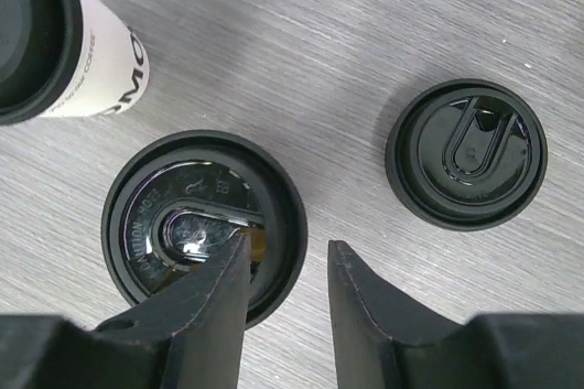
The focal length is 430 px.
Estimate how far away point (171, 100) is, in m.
0.293
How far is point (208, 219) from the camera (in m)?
0.174
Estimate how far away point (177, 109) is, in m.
0.294
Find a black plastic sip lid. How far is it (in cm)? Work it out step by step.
Location: (467, 146)
Edge pixels: (398, 120), (537, 190)
Span in the image = sqrt((537 - 398)^2 + (190 - 120)^2) = 156 px
Real span: about 8.7 cm
Distance = focal length * real span / span in the image = 430 * 8.7 / 156 = 24.0 cm
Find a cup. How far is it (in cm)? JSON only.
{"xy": [32, 45], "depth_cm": 17.4}
